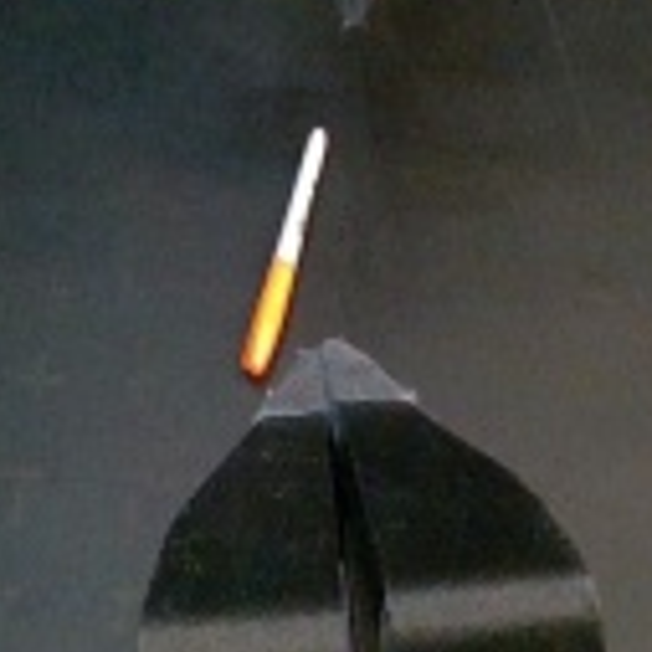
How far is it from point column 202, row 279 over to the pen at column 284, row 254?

approximately 4.4 cm

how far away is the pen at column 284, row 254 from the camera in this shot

approximately 42.2 cm

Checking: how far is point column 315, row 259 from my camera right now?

approximately 43.3 cm

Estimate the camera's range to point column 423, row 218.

approximately 45.6 cm

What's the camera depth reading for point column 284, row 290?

approximately 41.0 cm

